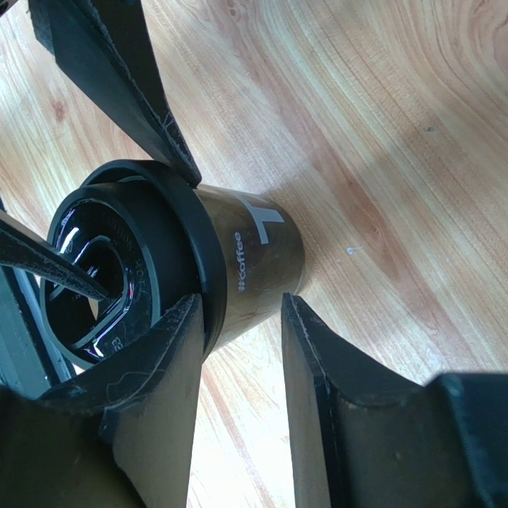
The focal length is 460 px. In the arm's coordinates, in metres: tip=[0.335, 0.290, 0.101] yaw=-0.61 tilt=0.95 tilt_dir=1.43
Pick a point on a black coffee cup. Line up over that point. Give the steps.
Black coffee cup: pixel (171, 240)
Where the gripper would land: (341, 274)
Error right in the image ~ -0.017 m
Error up in the image ~ 0.021 m
Image right, in the arm's axes = (cos(yaw), sin(yaw)) = (cos(-0.61), sin(-0.61)) = (0.820, -0.573)
Image up, in the arm's axes = (-sin(yaw), cos(yaw)) = (0.573, 0.820)
Move = error right * image right + error up * image up = -0.017 * (0.820, -0.573) + 0.021 * (0.573, 0.820) = (-0.002, 0.027) m
Goal = tip + move = (0.335, 0.290) + (-0.002, 0.027) = (0.333, 0.317) m
Length of the move = sqrt((-0.002)**2 + 0.027**2) = 0.027 m
Lined up before moving (within 0.02 m)? 0.027 >= 0.02, so no
